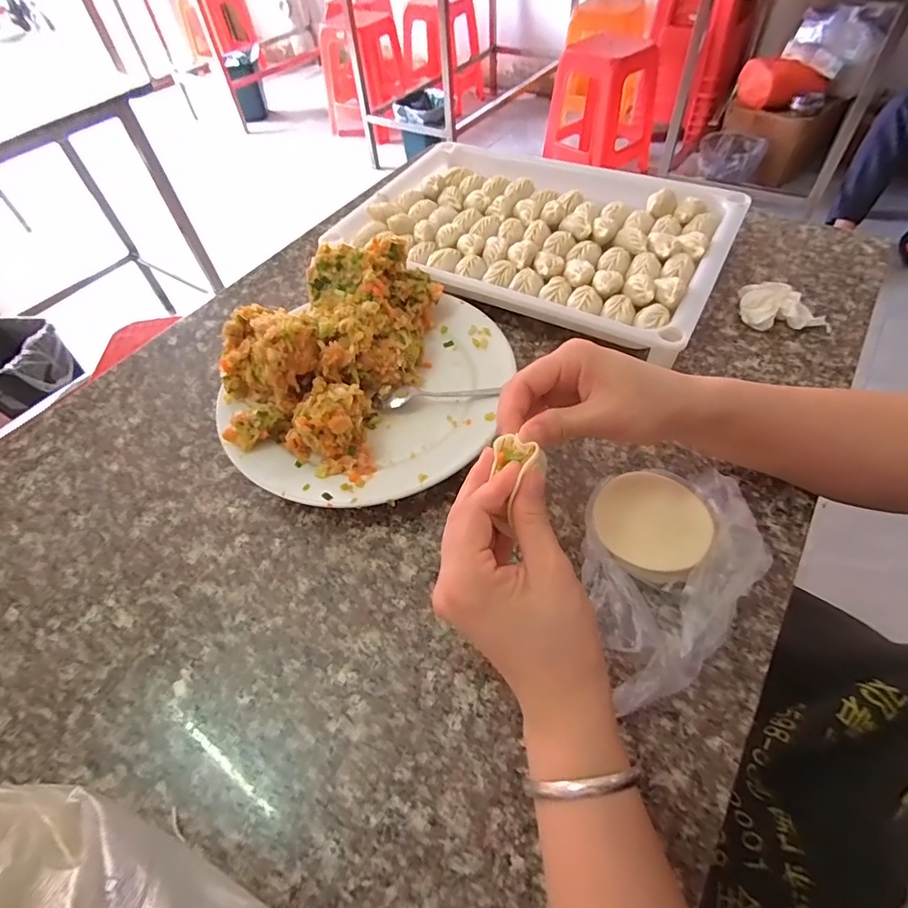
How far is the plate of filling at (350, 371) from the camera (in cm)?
40.2
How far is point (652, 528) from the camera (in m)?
0.321
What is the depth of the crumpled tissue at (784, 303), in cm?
45.6
